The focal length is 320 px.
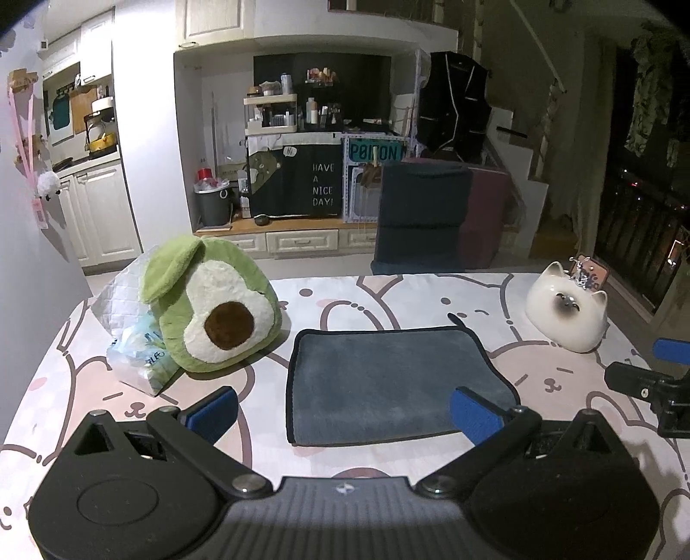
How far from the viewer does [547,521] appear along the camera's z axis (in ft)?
0.13

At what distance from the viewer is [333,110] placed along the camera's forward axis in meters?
1.70

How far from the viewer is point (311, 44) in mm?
1490

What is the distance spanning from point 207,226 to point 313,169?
0.82 meters

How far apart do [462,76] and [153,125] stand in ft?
6.17

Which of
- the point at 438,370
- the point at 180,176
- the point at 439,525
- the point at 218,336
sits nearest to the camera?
the point at 439,525

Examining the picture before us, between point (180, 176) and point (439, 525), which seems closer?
point (439, 525)

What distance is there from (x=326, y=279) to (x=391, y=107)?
1.99m

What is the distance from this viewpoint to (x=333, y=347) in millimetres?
462

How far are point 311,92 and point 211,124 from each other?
0.77m

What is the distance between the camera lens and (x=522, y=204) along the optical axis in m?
2.08

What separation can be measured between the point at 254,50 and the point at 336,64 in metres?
0.57

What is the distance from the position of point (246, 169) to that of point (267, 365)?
1.80m

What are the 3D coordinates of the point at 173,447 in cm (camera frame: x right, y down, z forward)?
(-4.5, 3.5, 7.1)

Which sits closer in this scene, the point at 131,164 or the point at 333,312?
the point at 333,312

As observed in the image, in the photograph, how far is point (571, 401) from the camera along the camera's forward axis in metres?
0.39

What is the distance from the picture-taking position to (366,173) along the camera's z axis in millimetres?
1871

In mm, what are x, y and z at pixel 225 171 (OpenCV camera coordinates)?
(-842, -1022, 2026)

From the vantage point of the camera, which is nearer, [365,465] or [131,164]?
[365,465]

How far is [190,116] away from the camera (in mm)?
1643

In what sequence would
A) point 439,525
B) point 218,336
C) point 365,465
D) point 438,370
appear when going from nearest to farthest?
point 439,525 < point 365,465 < point 218,336 < point 438,370

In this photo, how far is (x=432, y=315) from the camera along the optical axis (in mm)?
549

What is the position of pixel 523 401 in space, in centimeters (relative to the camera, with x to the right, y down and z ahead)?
(25.8, 12.5, 40.0)
